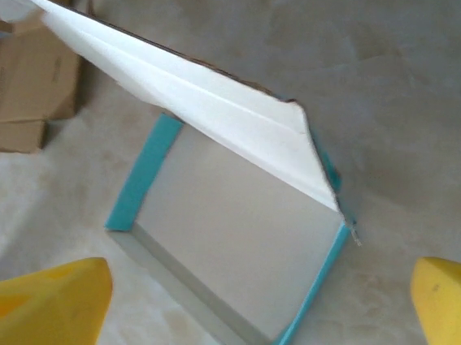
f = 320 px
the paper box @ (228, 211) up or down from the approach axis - down
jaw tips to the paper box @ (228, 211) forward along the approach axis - 17 cm
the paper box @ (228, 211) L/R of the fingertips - left
